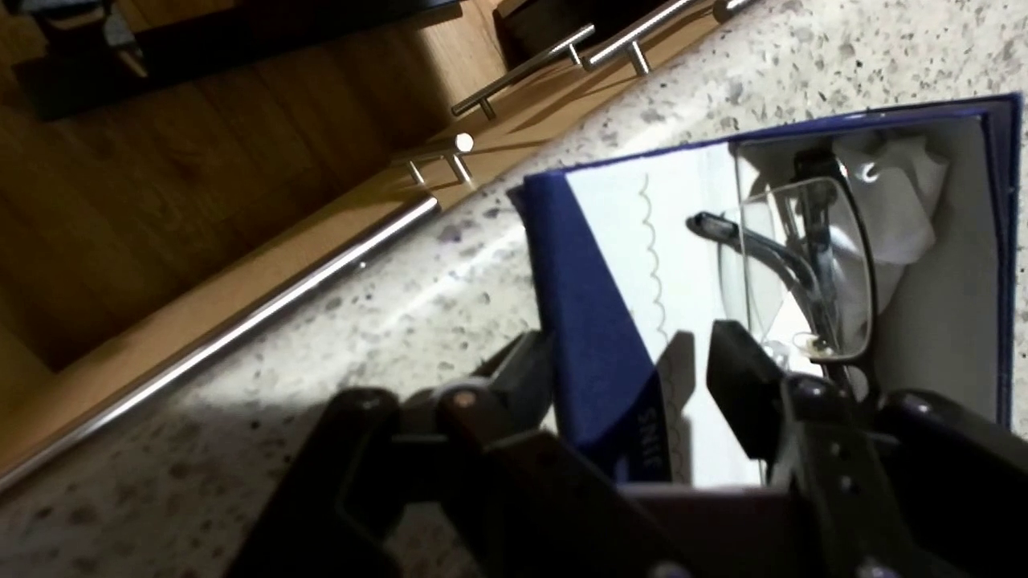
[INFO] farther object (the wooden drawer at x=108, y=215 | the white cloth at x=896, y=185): the wooden drawer
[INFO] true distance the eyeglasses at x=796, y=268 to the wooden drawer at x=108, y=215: 111.7 cm
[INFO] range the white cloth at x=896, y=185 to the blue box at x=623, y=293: 8.6 cm
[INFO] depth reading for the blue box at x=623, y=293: 17.7 cm
